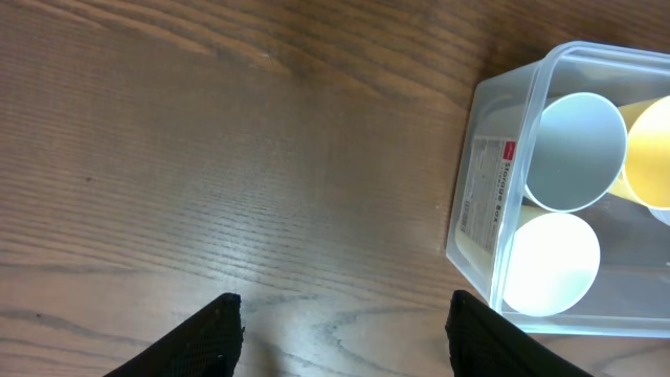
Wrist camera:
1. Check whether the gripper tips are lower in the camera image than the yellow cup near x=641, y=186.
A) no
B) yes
B
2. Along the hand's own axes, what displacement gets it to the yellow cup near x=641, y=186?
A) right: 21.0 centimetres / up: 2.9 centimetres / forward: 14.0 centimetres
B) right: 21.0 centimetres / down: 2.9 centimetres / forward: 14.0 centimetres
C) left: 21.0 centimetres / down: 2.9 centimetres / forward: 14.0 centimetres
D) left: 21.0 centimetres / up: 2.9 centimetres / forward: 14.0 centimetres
B
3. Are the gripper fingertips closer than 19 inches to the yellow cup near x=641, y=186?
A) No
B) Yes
B
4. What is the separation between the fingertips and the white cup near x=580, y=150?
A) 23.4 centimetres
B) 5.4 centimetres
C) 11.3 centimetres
A
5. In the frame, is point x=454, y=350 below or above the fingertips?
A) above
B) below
B
